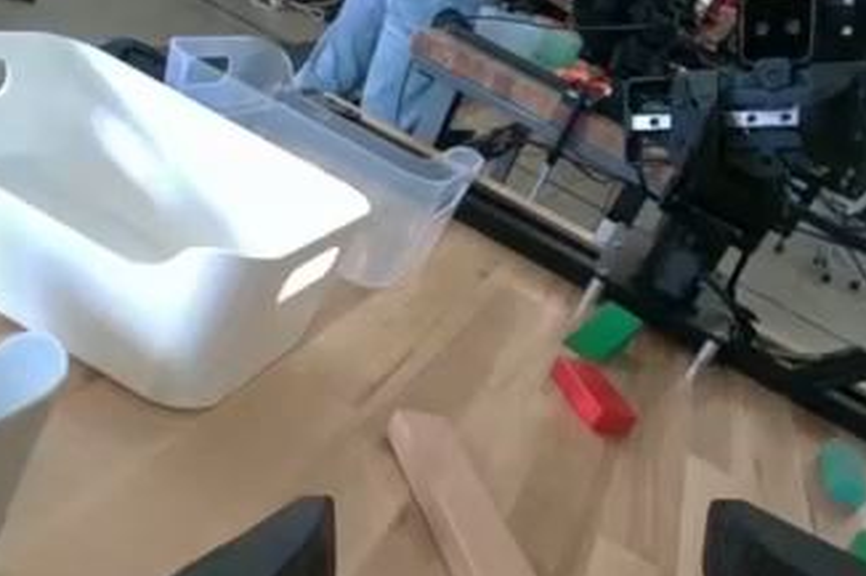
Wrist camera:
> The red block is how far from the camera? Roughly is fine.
The distance from the camera to the red block comes out to 51 centimetres.
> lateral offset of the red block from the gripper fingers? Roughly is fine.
Taken left-right from the claw, the red block is located 7 centimetres to the right.
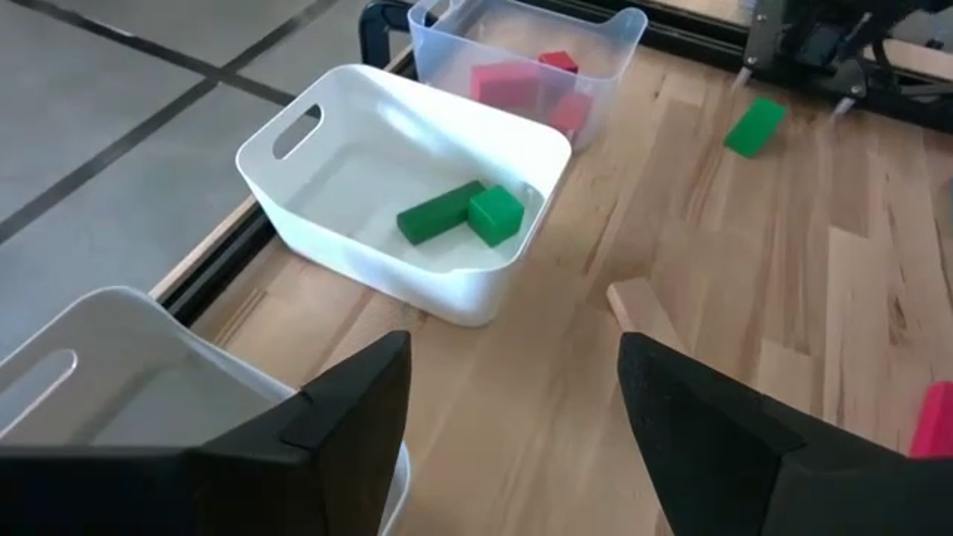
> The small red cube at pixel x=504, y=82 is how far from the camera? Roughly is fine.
The distance from the camera to the small red cube at pixel x=504, y=82 comes out to 42 centimetres.
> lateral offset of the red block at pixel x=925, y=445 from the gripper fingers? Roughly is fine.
Taken left-right from the claw, the red block at pixel x=925, y=445 is located 27 centimetres to the right.
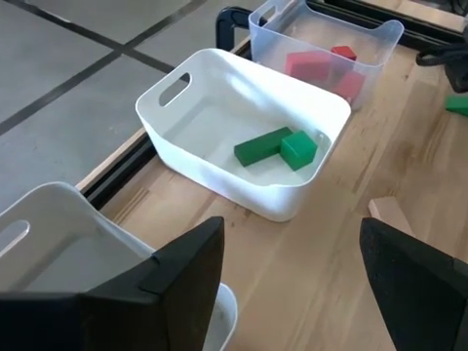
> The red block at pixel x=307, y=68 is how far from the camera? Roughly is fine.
The distance from the camera to the red block at pixel x=307, y=68 comes out to 43 centimetres.
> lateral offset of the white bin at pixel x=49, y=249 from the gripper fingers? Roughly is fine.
Taken left-right from the claw, the white bin at pixel x=49, y=249 is located 21 centimetres to the left.
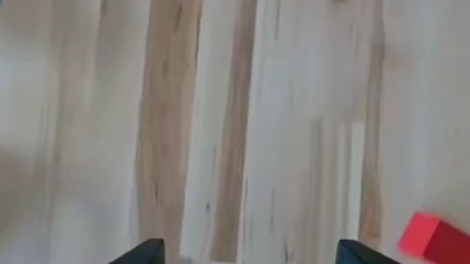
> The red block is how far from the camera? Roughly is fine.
The distance from the camera to the red block comes out to 28 centimetres.
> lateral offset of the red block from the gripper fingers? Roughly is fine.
Taken left-right from the claw, the red block is located 14 centimetres to the right.
